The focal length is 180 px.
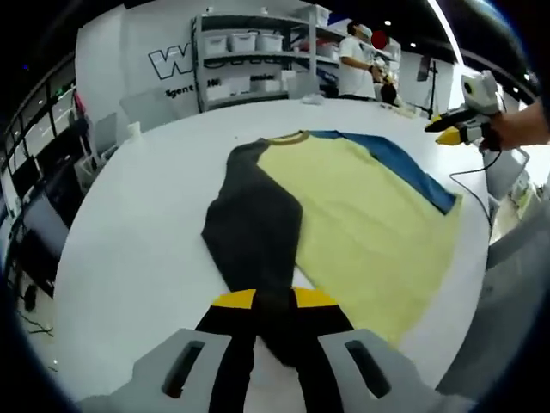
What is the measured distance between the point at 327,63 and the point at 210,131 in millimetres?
3101

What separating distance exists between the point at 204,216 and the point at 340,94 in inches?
65.75

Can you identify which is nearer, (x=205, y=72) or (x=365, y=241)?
(x=365, y=241)

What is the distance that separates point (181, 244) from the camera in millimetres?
191

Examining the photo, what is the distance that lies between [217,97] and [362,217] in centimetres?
210.6

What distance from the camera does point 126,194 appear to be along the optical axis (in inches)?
10.82

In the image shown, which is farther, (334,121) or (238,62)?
(238,62)

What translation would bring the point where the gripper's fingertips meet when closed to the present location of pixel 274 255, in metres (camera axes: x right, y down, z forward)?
(-0.001, -0.002, 0.053)

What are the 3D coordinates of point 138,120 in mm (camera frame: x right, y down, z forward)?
(-799, -488, 729)

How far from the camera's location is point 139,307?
0.410 ft

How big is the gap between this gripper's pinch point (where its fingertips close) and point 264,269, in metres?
0.043

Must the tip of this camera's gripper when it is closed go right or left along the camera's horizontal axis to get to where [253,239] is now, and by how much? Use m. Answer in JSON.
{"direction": "left", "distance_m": 0.025}

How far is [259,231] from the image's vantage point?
0.662 feet

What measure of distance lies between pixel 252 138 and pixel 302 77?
2.233 metres

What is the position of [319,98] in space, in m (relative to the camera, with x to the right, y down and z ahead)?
(0.232, -0.615, 0.897)

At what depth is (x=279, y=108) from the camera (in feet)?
2.517

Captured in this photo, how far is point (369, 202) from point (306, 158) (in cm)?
15.1

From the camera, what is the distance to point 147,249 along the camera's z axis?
18.3cm

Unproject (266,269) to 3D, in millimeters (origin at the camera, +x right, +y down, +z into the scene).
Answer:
(-11, 60, 165)

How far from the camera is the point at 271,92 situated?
1.984 meters

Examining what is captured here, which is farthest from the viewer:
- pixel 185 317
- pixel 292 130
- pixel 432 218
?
pixel 292 130

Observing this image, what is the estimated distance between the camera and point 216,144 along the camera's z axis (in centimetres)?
42.5

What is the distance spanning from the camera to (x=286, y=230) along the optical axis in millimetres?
201

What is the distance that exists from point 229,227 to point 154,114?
1.142 metres

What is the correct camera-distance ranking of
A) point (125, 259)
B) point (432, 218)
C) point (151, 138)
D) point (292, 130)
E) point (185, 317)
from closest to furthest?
point (185, 317)
point (125, 259)
point (432, 218)
point (292, 130)
point (151, 138)

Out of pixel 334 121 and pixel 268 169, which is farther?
pixel 334 121

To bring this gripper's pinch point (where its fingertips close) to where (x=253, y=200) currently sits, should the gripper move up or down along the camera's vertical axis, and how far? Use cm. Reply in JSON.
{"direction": "up", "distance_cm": 5.9}
